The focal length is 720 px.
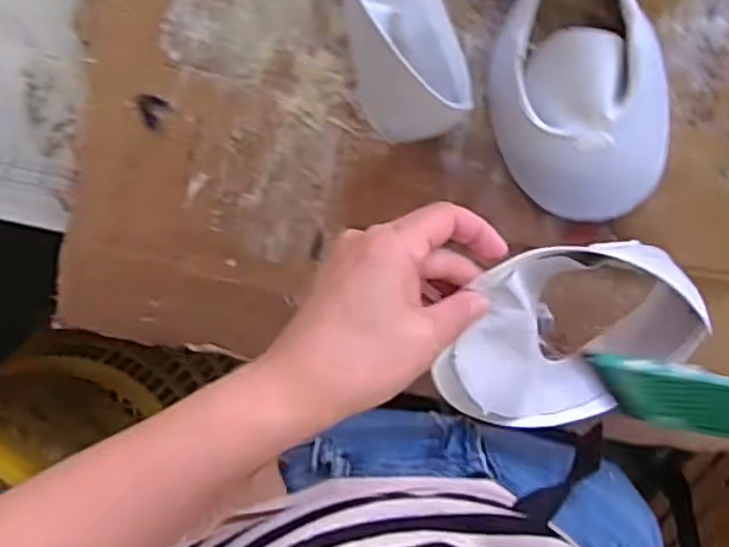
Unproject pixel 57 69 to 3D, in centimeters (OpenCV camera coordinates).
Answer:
(-21.4, -14.8, 54.0)

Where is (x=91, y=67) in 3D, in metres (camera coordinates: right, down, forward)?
(-0.179, -0.141, 0.508)

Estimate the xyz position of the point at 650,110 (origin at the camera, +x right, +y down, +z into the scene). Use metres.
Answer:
(0.186, -0.106, 0.435)

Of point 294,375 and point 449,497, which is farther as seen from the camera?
point 449,497

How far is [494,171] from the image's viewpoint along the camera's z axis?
47.2 centimetres

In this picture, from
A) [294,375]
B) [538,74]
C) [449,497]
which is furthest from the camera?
[538,74]

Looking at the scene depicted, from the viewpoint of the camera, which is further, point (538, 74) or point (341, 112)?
point (341, 112)

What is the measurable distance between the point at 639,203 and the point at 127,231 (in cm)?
35.3

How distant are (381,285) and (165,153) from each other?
0.253 meters

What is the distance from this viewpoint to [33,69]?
21.21 inches

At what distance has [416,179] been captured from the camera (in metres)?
0.483

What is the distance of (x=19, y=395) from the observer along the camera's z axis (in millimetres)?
999

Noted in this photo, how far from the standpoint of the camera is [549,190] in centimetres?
45.8

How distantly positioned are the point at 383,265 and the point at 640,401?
137mm

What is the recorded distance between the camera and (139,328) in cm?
55.8

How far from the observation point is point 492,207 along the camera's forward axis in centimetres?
47.9

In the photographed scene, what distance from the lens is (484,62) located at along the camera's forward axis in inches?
17.65

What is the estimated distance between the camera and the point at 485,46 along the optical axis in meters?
0.448

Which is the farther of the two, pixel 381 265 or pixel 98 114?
pixel 98 114

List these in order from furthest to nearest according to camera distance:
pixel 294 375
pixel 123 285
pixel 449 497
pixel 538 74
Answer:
1. pixel 123 285
2. pixel 538 74
3. pixel 449 497
4. pixel 294 375

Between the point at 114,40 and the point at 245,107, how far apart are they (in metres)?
0.096

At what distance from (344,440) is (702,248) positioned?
0.270 metres

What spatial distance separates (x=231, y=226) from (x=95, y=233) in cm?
9.5
